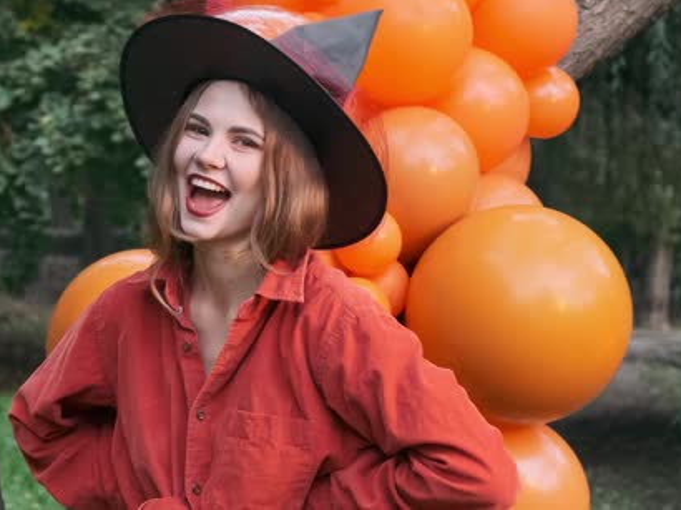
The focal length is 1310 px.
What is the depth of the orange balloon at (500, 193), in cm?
295.5
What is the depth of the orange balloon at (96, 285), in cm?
295.7
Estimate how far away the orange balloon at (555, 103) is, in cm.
309.2
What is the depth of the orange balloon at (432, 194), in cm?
272.9
